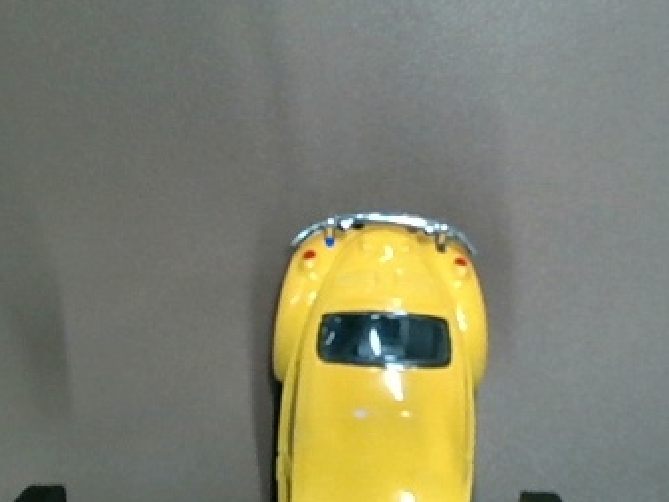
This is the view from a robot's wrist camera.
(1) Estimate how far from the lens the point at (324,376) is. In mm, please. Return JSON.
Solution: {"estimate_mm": 153}
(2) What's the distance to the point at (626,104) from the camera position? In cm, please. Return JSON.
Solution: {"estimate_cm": 17}
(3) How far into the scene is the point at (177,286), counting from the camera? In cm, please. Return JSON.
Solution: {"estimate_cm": 18}
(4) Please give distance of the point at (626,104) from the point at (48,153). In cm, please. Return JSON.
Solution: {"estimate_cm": 13}
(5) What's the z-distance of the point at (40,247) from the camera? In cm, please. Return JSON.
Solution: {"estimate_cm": 18}
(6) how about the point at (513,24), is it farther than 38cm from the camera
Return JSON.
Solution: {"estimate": false}
